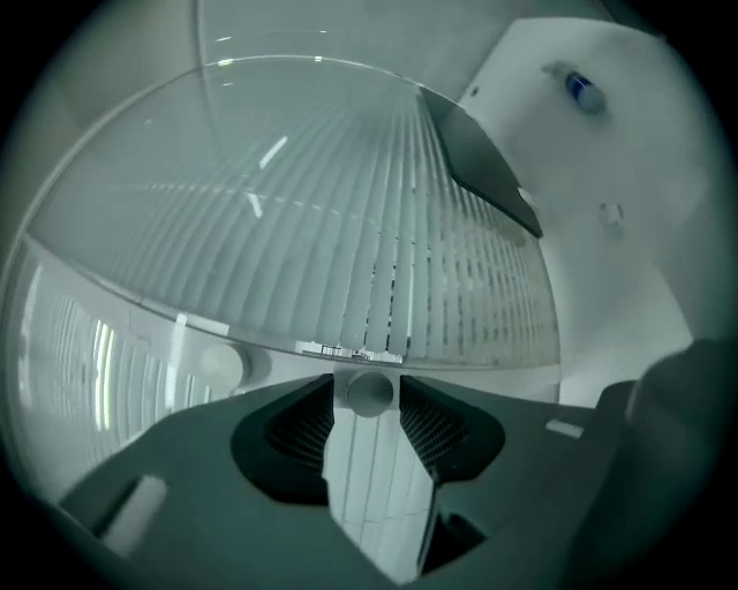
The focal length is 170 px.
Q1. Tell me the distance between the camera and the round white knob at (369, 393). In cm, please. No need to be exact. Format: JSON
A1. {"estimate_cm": 10}

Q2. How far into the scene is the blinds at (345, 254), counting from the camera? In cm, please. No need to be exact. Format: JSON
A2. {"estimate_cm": 16}

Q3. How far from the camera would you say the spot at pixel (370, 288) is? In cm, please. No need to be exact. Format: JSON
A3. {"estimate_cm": 16}

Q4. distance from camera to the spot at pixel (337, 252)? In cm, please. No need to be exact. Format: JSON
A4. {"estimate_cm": 16}

